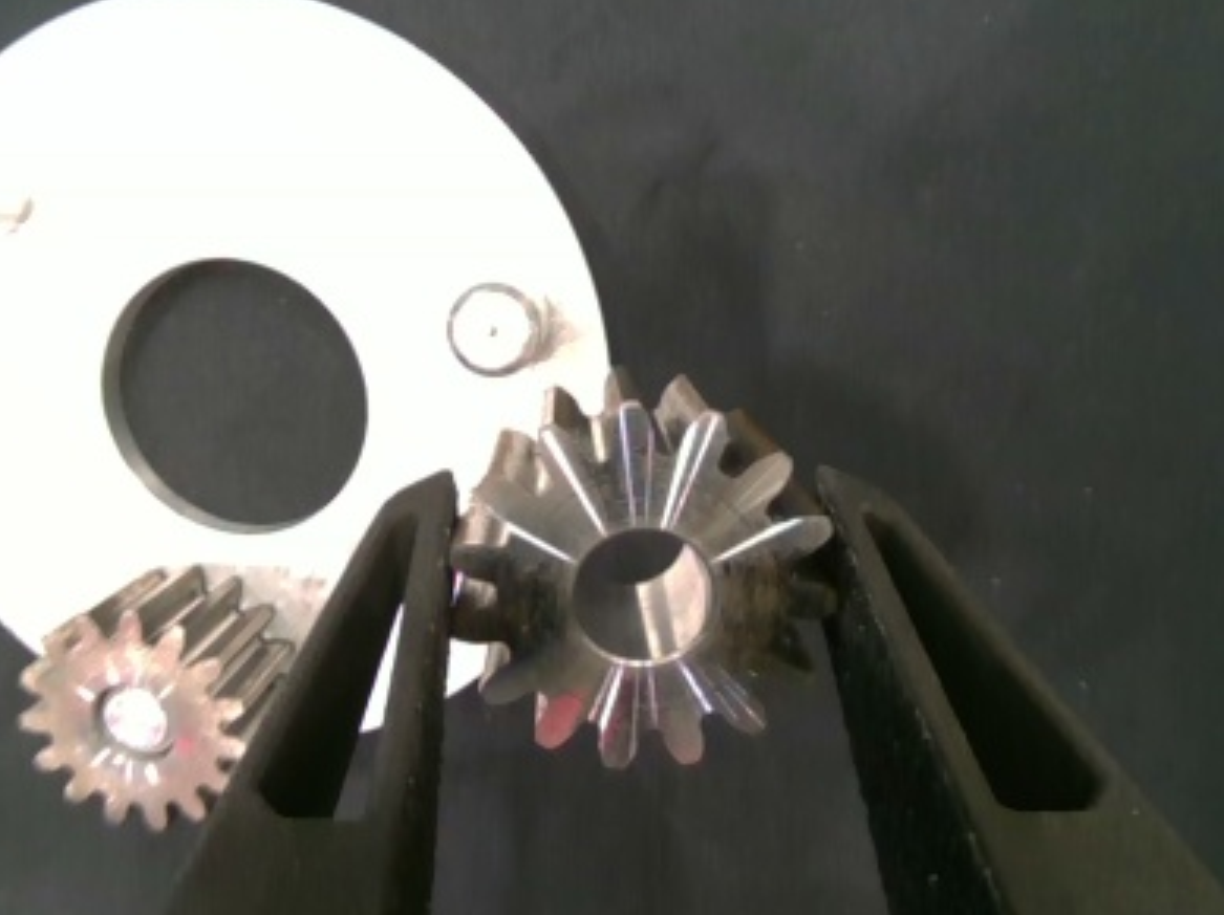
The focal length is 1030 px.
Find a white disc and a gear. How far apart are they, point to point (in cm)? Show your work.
White disc: pixel (212, 124), depth ≈ 17.2 cm
Gear: pixel (624, 551), depth ≈ 11.3 cm
Gap across the image ≈ 9.7 cm
Depth gap = 17.2 − 11.3 = 5.9 cm
Distance = √(gap across the image² + depth gap²) = √(9.7² + 5.9²) = 11.4 cm
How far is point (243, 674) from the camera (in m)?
0.181
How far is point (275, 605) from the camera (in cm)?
19.7
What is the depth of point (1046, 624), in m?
0.191
